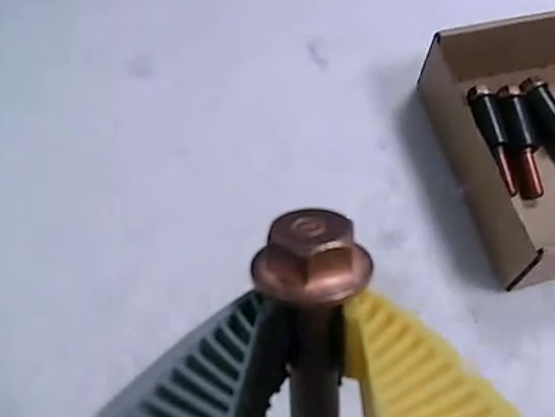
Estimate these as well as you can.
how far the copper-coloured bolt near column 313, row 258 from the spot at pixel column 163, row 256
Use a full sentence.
The copper-coloured bolt near column 313, row 258 and the spot at pixel column 163, row 256 sit about 24.7 centimeters from each other.
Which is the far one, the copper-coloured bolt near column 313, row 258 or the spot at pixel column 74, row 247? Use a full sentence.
Comparing the copper-coloured bolt near column 313, row 258 with the spot at pixel column 74, row 247, the object at greater depth is the spot at pixel column 74, row 247.
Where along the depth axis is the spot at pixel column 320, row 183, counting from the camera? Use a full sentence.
The distance between the lens and the spot at pixel column 320, row 183 is 37.5 centimeters.
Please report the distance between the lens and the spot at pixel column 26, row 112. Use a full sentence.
Relative to the camera, the spot at pixel column 26, row 112 sits at a depth of 39.3 centimeters.
